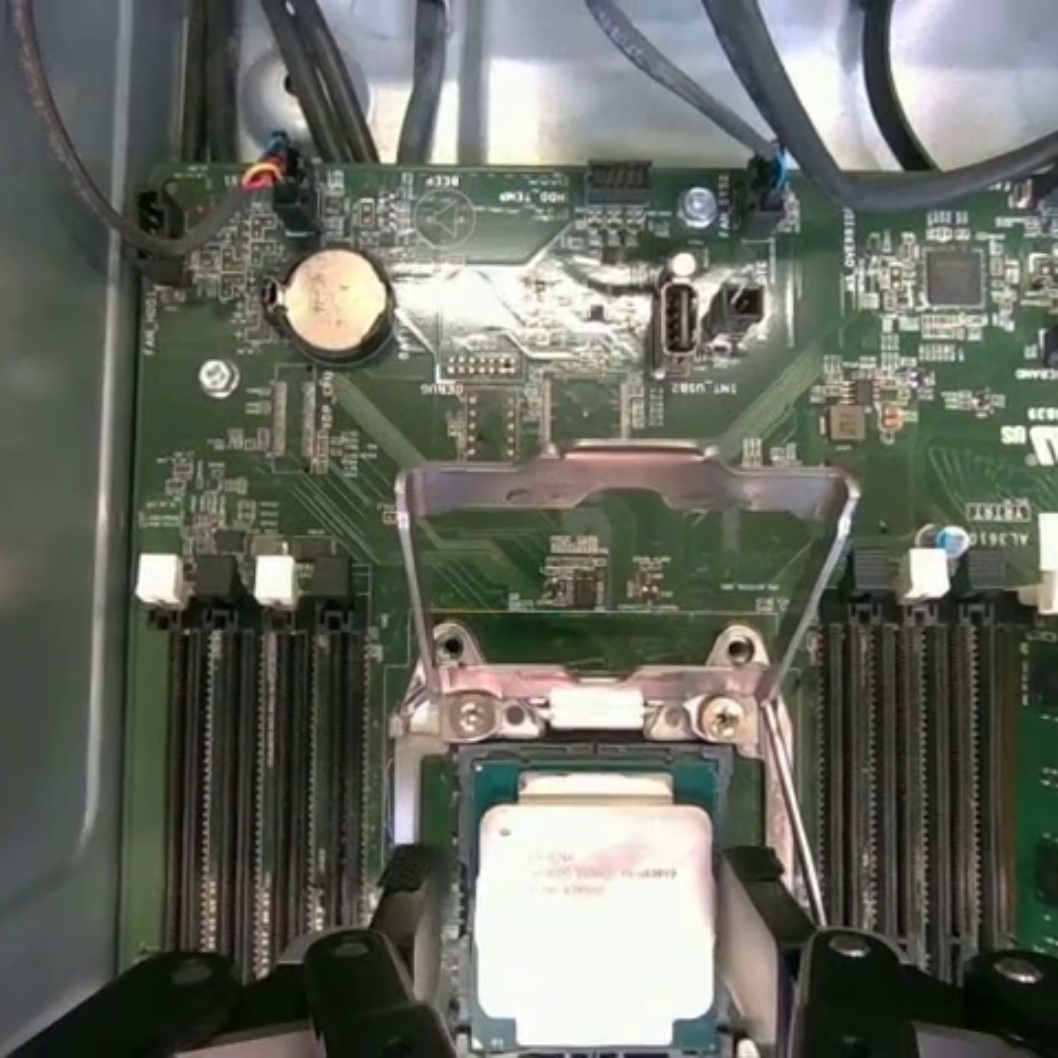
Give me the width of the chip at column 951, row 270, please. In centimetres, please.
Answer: About 1.1 cm, judging by the image.
